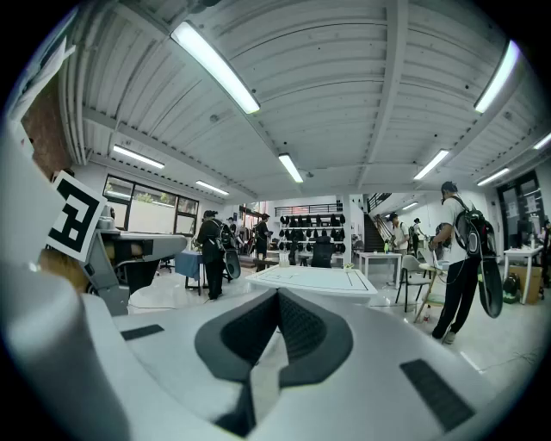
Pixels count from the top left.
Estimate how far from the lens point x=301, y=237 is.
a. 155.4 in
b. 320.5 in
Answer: a
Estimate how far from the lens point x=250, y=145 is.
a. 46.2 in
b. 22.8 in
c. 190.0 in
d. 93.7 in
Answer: d
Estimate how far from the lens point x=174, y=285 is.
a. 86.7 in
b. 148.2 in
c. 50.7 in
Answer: a
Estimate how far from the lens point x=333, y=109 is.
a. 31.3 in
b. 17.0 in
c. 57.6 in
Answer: c
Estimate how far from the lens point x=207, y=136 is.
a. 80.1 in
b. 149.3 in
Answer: a
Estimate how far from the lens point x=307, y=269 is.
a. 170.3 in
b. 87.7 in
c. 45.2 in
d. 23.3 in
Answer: c
